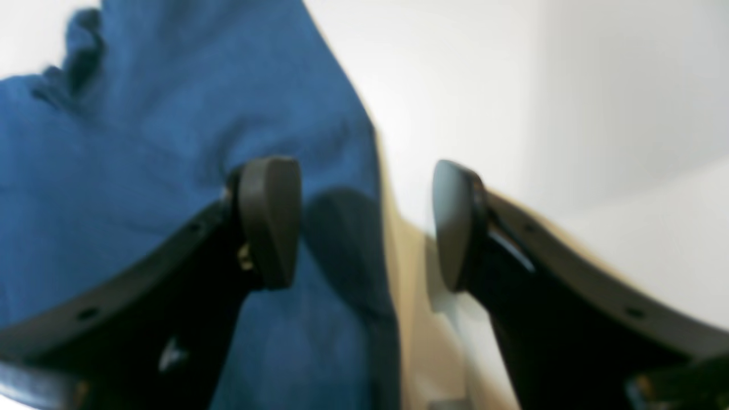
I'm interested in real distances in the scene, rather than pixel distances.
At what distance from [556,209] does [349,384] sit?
100 mm

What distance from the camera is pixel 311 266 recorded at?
134mm

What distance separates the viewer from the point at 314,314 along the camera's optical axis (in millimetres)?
130

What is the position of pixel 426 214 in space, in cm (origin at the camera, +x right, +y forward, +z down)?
(2.4, 12.2, 0.4)

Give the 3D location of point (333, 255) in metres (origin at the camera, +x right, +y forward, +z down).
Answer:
(-0.013, 0.131, 0.021)

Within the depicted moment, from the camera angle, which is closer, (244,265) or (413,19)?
(244,265)

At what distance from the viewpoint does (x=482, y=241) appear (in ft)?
0.26

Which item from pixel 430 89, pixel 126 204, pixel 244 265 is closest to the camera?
pixel 244 265

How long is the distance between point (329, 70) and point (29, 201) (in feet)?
0.71

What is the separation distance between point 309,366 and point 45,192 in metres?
0.21

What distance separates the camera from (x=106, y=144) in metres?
0.19

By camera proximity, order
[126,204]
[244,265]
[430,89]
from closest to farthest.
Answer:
[244,265] → [430,89] → [126,204]

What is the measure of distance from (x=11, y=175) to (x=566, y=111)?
33.0 centimetres

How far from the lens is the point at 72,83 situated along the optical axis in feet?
0.67

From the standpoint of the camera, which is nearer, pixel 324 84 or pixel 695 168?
pixel 695 168

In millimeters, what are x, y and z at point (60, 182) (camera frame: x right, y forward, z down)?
(-192, 193, -14)

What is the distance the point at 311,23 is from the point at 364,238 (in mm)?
112

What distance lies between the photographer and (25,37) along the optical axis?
23.9 cm

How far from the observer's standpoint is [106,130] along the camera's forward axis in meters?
0.19

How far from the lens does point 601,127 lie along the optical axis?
10.9 centimetres

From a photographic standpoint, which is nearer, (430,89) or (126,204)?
(430,89)

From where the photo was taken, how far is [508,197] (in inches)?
4.49

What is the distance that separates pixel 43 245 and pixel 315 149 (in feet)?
0.61
